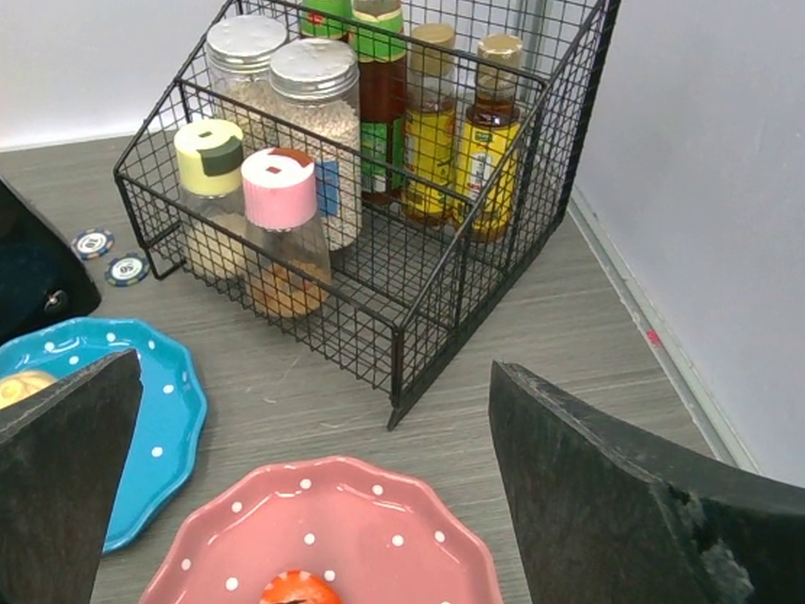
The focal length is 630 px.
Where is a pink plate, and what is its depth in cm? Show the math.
Pixel: (343, 520)
Edge pixels: (170, 551), (488, 551)
Apparent size = 488 - 170 = 318 px
Actual size ~ 17.9 cm
Distance = focal length * actual size / apparent size = 630 * 17.9 / 318 = 35.5 cm
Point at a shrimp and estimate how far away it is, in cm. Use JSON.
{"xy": [296, 585], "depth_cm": 33.8}
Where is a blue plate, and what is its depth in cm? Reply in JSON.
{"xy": [70, 344], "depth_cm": 48.2}
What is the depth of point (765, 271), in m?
0.402
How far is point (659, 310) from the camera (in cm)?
51.8
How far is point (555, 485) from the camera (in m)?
0.106
